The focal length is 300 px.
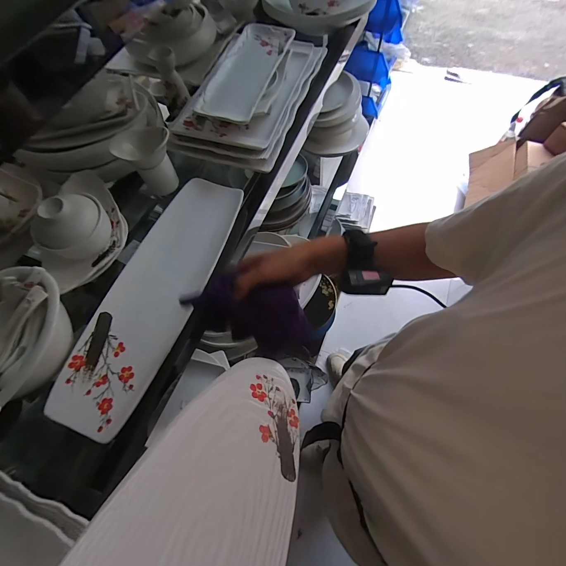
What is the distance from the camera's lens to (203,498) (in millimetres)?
207

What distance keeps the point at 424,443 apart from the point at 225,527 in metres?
0.166

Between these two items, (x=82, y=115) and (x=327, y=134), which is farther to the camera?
(x=327, y=134)

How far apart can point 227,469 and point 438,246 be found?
1.042 feet

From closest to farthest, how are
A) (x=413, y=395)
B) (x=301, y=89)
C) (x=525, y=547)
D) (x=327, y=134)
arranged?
1. (x=525, y=547)
2. (x=413, y=395)
3. (x=301, y=89)
4. (x=327, y=134)

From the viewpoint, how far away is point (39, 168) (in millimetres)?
612

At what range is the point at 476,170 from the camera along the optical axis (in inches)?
68.39

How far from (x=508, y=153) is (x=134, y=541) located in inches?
84.52

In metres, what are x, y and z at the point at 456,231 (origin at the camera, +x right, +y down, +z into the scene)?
(0.186, -0.055, 0.319)

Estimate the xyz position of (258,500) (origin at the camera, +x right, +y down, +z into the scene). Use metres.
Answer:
(-0.020, 0.172, 0.235)

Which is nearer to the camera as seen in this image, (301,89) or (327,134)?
(301,89)

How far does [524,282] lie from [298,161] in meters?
0.853

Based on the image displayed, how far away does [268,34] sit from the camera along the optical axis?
27.14 inches

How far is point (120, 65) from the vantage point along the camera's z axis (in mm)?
829

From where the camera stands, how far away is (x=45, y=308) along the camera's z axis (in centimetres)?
43.7

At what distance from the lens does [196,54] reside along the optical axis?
2.777ft

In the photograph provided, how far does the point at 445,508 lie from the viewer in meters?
0.210

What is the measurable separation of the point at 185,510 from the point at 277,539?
0.270 ft

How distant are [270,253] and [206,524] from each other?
0.903 feet

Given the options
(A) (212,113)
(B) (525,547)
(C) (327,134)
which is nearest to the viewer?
(B) (525,547)

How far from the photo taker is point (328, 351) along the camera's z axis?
146.8cm

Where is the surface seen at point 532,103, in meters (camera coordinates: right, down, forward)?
(1.514, -1.091, 1.802)

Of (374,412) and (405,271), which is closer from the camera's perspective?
(374,412)
